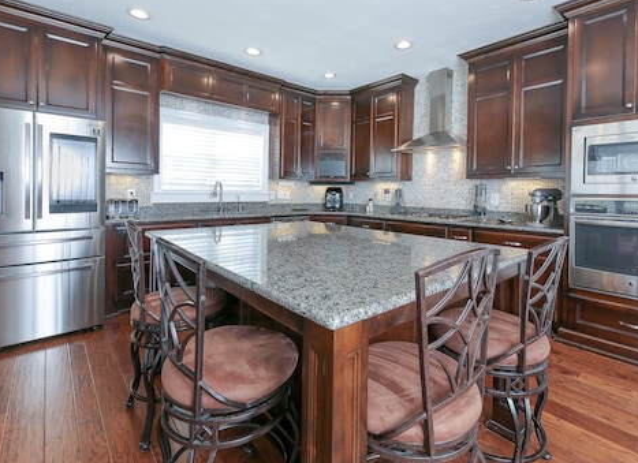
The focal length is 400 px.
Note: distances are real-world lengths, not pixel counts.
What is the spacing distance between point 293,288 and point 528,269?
0.84 meters

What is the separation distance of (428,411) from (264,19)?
3520 millimetres

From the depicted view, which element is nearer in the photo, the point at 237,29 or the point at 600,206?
the point at 600,206

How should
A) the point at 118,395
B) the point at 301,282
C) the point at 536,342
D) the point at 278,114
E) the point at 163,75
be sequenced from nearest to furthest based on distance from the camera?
1. the point at 301,282
2. the point at 536,342
3. the point at 118,395
4. the point at 163,75
5. the point at 278,114

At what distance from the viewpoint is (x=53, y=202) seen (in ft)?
10.6

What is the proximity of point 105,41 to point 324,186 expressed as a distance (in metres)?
3.33

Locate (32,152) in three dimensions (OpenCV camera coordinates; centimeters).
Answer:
(-214, -58, 311)

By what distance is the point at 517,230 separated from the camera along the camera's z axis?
332 centimetres

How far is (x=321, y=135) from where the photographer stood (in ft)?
18.9

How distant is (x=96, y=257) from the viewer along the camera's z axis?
136 inches

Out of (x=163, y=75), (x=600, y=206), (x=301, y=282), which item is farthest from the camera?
(x=163, y=75)

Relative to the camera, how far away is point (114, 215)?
12.9ft

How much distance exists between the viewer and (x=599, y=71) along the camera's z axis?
9.65 feet

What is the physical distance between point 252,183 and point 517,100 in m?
3.29

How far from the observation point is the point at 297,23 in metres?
3.62

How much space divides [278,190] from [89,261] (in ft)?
9.27

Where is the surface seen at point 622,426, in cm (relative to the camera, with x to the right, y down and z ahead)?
(157, 101, 191)

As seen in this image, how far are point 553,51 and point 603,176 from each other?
4.29 feet

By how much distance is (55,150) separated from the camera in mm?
3234

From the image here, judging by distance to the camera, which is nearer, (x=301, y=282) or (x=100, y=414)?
(x=301, y=282)

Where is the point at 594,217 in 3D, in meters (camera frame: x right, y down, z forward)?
(2.07, -0.10, 2.89)

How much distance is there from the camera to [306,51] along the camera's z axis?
4268 mm
